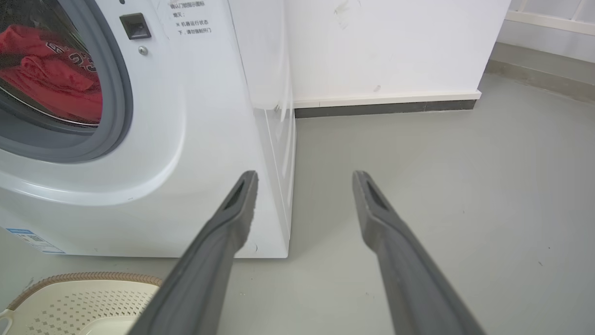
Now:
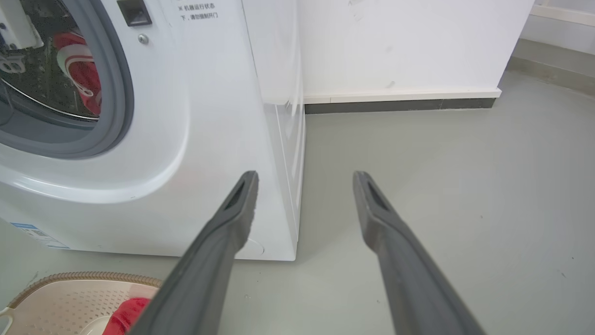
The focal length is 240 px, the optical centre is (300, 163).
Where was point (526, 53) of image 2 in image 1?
[504, 57]
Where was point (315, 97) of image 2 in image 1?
[305, 101]
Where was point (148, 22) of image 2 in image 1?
[148, 36]
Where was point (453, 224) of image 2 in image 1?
[437, 219]
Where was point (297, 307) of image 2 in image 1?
[290, 302]
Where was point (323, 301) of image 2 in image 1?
[315, 295]
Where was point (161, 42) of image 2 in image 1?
[159, 53]
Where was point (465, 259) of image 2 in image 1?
[448, 251]
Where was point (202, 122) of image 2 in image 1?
[197, 126]
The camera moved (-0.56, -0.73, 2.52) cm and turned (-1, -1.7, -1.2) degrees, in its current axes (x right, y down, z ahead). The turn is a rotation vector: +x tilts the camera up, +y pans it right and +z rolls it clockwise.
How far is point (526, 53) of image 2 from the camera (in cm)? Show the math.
In image 1: (504, 57)
Lens distortion: too large to triangulate
Depth by eye ≈ 100.2 cm
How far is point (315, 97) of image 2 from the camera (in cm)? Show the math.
In image 1: (305, 101)
Lens distortion: small
Corrected for the turn = (305, 101) rotated by (1, 1.7, 1.2) degrees = (314, 97)
Disparity in x = 314 - 315 = -1 px, too small to triangulate
Depth by eye ≈ 87.1 cm
